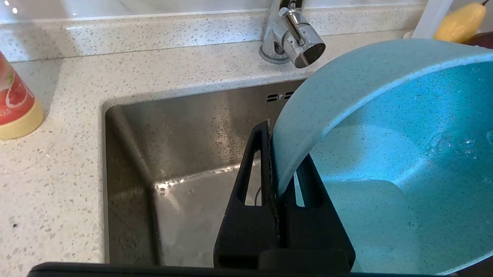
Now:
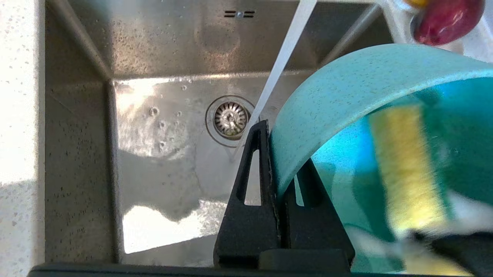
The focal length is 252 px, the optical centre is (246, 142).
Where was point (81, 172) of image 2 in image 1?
out of view
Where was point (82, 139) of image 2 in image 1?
[137, 255]
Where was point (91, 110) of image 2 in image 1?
[140, 220]
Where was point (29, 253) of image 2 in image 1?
out of view
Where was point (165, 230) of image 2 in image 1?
out of view
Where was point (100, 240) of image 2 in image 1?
out of view
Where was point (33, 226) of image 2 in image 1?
out of view
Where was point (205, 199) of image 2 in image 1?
out of view
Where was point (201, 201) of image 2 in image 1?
out of view
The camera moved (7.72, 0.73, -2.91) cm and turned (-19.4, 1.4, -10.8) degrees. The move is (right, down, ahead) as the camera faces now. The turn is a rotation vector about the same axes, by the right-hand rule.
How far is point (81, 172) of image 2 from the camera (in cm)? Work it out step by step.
In image 1: out of view, so can't triangulate
Depth ≈ 33.2 cm
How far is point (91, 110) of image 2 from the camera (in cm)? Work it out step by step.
In image 1: (140, 220)
Lens distortion: small
Without the rotation = (140, 220) rotated by (19.4, -1.4, 10.8) degrees = (132, 112)
Shift in x = 132 - 91 = 41 px
Pixels from centre = 132 - 246 = -114 px
Depth = (focal length × move right - pixels from centre × move ahead) / shift = (252 × 7.72 - (-114) × (-2.91)) / 41 = (1945.44 - 331.74) / 41 = 1613.7 / 41 = 39.4 cm
